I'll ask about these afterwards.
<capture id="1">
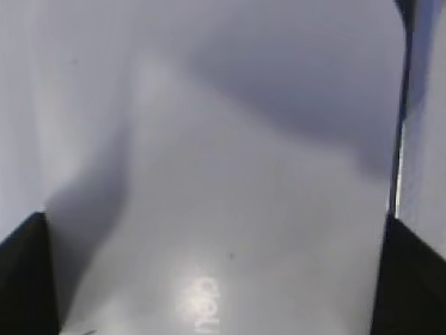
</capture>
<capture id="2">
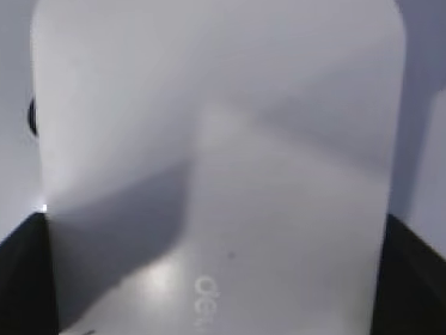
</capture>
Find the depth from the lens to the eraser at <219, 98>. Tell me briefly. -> The eraser at <219, 98> sits about 96 millimetres away.
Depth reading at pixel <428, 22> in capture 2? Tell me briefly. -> Somewhere near 154 millimetres.
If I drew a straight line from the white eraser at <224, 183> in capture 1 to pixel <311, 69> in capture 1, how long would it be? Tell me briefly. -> roughly 25 millimetres
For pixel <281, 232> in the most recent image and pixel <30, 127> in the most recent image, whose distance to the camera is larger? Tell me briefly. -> Pixel <30, 127> in the most recent image is more distant.
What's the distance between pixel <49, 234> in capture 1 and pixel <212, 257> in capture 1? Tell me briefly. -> Just about 30 millimetres.
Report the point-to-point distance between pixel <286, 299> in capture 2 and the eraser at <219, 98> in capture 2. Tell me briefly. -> Roughly 40 millimetres in a straight line.
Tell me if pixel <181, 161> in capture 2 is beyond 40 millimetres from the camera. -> yep
